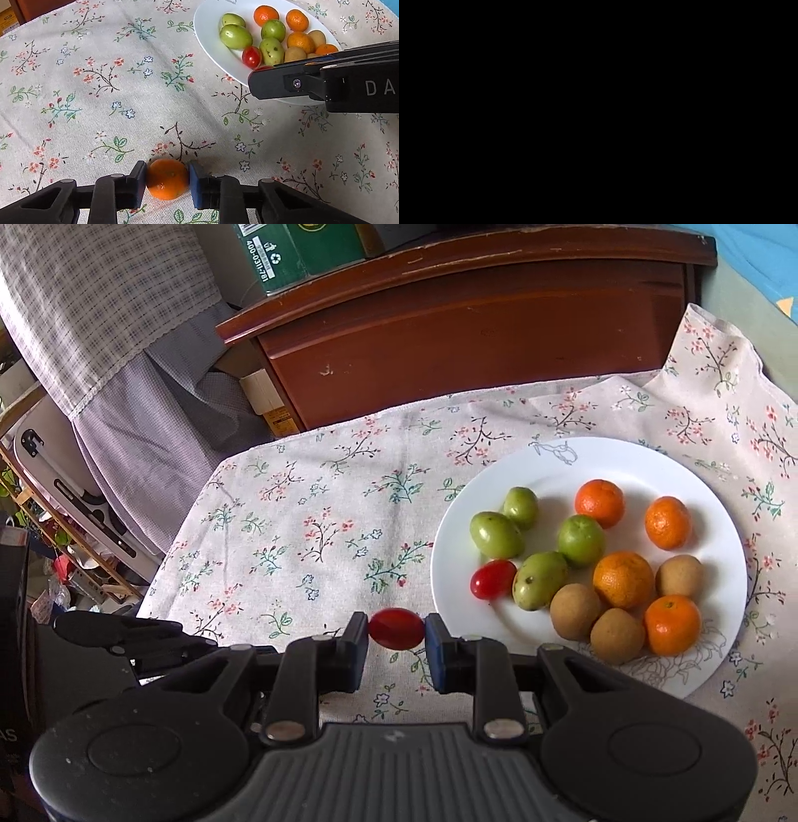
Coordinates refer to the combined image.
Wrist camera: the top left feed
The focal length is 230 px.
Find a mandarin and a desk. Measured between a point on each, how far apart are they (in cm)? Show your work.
Mandarin: pixel (167, 178), depth ~ 13.9 cm
Desk: pixel (107, 95), depth ~ 21.0 cm
Gap in the image plane ~ 8.0 cm
Depth gap = 21.0 - 13.9 = 7.1 cm
Straight-line distance = sqrt(gap in the image plane**2 + depth gap**2) = sqrt(8.0**2 + 7.1**2) = 10.7 cm
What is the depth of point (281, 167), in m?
0.171
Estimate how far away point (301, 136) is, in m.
0.187
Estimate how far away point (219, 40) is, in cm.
24.0
